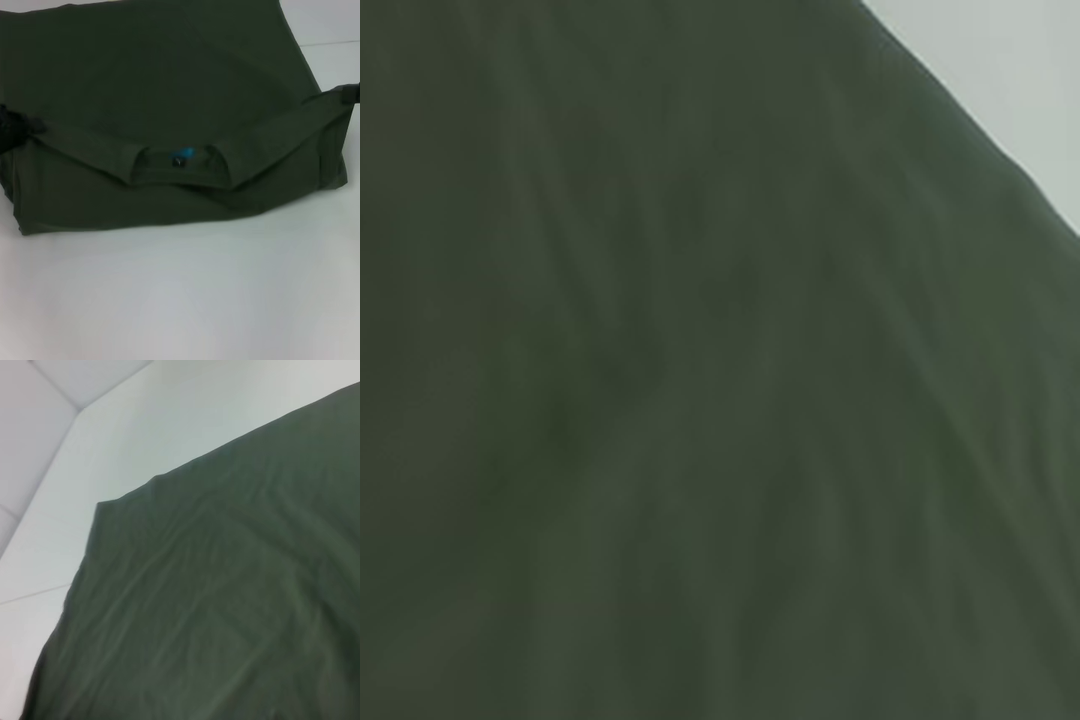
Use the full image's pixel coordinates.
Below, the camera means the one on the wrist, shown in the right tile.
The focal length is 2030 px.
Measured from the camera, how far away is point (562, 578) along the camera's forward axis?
0.33 metres

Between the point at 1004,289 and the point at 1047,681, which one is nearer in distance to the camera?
the point at 1047,681

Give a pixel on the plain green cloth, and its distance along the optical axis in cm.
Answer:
[508, 617], 31.1 cm

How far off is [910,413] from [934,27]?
6.86 inches

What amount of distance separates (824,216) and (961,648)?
0.347ft

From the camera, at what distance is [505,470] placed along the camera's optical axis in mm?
328

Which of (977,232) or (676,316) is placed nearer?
(676,316)

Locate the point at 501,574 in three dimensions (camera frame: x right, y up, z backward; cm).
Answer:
(-3.3, -3.3, -31.5)

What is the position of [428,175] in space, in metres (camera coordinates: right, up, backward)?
(-0.048, 0.030, -0.347)

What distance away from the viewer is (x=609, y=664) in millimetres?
326

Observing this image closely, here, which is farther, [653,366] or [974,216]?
[974,216]

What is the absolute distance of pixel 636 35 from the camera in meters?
0.43

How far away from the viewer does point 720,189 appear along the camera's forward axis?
17.06 inches

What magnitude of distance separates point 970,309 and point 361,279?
234 mm

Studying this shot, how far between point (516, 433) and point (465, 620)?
1.65 inches

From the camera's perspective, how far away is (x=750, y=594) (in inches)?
14.66

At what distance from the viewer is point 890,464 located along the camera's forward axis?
0.45 meters

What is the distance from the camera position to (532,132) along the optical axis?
0.38 meters
